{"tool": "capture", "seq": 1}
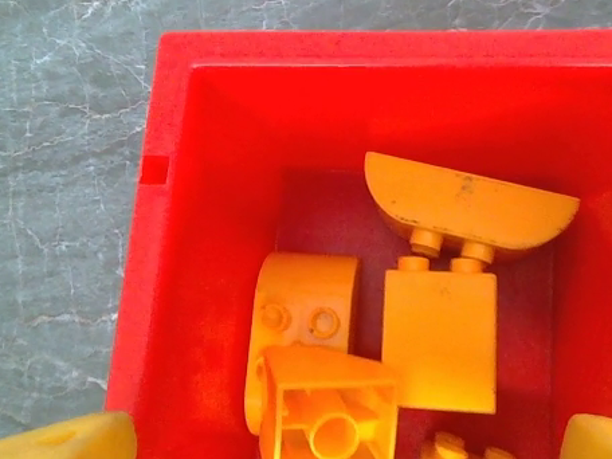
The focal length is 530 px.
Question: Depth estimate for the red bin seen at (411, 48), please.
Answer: Approximately 116 millimeters

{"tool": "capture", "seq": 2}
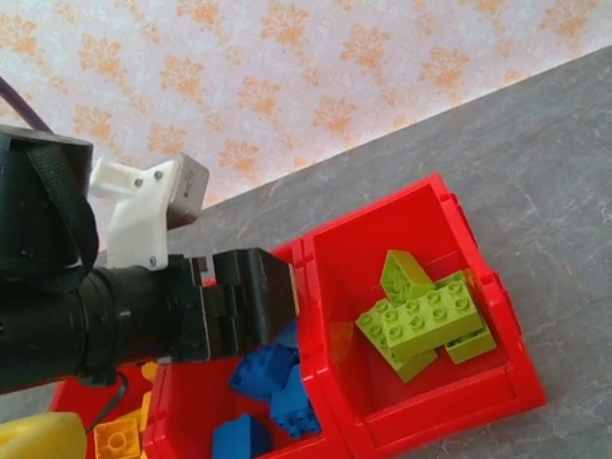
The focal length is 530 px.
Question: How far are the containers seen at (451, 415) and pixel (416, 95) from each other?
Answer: Approximately 425 millimeters

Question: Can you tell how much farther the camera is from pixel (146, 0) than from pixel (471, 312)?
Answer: Approximately 257 millimeters

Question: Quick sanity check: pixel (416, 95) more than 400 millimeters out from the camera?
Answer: Yes

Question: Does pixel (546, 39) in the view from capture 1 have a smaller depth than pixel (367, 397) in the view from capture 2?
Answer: Yes

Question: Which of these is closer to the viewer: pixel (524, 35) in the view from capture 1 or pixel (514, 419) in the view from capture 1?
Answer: Pixel (524, 35) in the view from capture 1

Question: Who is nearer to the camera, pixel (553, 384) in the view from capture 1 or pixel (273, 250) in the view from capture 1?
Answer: Pixel (553, 384) in the view from capture 1

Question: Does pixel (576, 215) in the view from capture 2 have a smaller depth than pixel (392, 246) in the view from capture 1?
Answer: No

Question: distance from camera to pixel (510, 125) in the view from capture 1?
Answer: Approximately 132 millimeters

